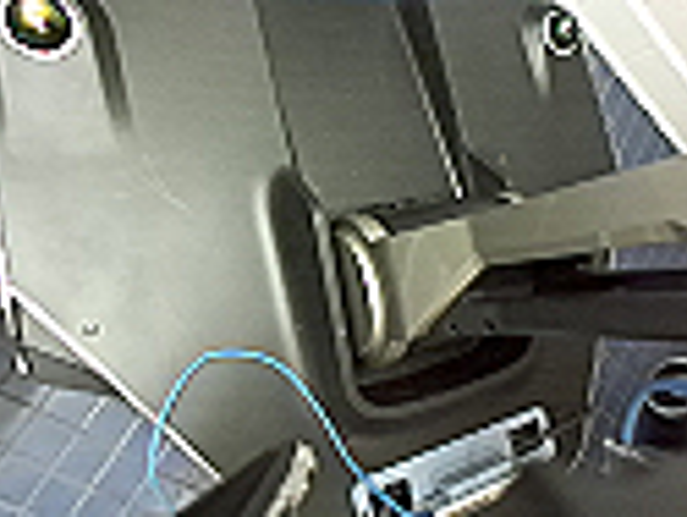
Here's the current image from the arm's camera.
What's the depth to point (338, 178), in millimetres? 492 millimetres
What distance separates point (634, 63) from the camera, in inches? 34.0 inches
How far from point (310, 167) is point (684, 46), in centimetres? 71.2 centimetres
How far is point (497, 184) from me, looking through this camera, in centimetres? 51.6 centimetres
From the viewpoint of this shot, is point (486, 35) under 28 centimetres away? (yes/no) no
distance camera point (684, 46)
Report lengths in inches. 31.0 inches
